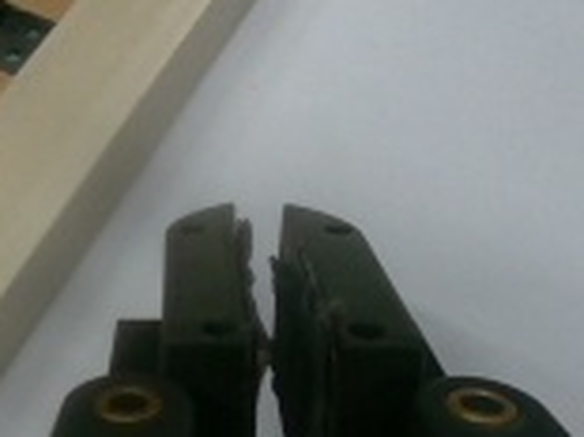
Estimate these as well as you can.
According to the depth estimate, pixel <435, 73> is 17.2 cm from the camera.
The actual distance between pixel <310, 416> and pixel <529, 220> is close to 9.0 cm.
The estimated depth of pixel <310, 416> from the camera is 7.8 cm.
